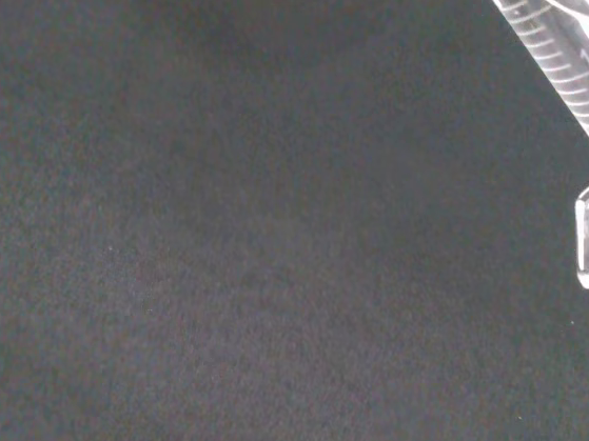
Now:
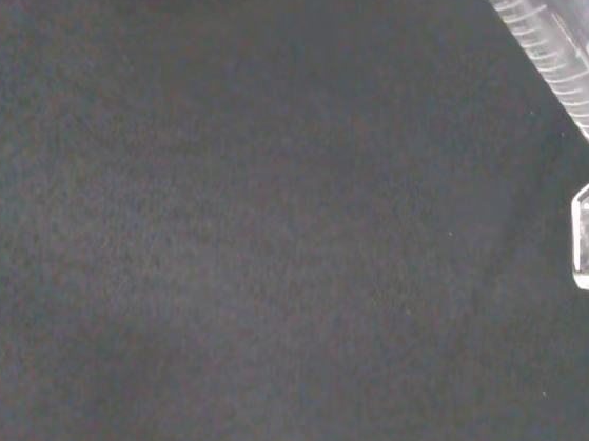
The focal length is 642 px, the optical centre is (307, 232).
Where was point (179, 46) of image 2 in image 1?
[264, 102]
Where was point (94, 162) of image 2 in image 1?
[169, 220]
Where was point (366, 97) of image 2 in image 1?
[467, 158]
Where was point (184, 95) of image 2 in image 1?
[267, 152]
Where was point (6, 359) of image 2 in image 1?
[59, 432]
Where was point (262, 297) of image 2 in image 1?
[342, 383]
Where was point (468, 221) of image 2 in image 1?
out of view
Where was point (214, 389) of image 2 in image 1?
out of view
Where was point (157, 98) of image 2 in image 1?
[238, 154]
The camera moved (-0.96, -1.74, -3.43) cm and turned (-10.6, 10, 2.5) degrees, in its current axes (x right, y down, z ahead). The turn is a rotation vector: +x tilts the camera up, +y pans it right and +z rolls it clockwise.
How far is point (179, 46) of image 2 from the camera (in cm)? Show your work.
Same point in image 1: (264, 102)
Lens distortion: small
With the camera's turn undone = (264, 102) rotated by (10.6, -10, -2.5) degrees = (134, -29)
Shift in y = -29 - 46 = -75 px
Pixels from centre = -29 - 232 = -261 px
Depth = (focal length * move down - pixels from centre * move ahead) / shift = (642 * (-1.74) - (-261) * (-3.43)) / (-75) = (-1117.08 - 895.23) / (-75) = -2012.31 / (-75) = 26.8 cm
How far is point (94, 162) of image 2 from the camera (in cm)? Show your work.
Same point in image 1: (169, 220)
Lens distortion: small
With the camera's turn undone = (169, 220) rotated by (10.6, -10, -2.5) degrees = (38, 104)
Shift in y = 104 - 162 = -58 px
Pixels from centre = 104 - 232 = -128 px
Depth = (focal length * move down - pixels from centre * move ahead) / shift = (642 * (-1.74) - (-128) * (-3.43)) / (-58) = (-1117.08 - 439.04) / (-58) = -1556.12 / (-58) = 26.8 cm
